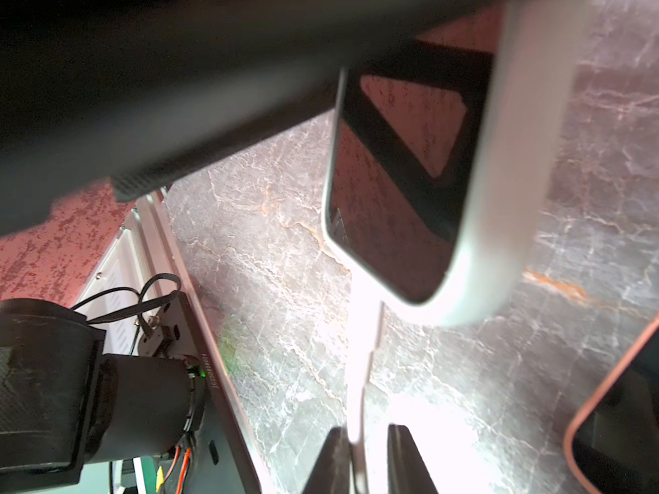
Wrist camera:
(1) What depth does the camera see pixel (182, 348) at? A rough figure will do.
Solution: 30 cm
(2) Report the depth value at pixel (133, 254). A rough figure will do.
Solution: 44 cm
(3) For this image, determine the depth of pixel (163, 239). A rough figure will do.
Solution: 41 cm
(4) Which of these two is further from the camera: pixel (550, 447), pixel (340, 331)?
Solution: pixel (340, 331)
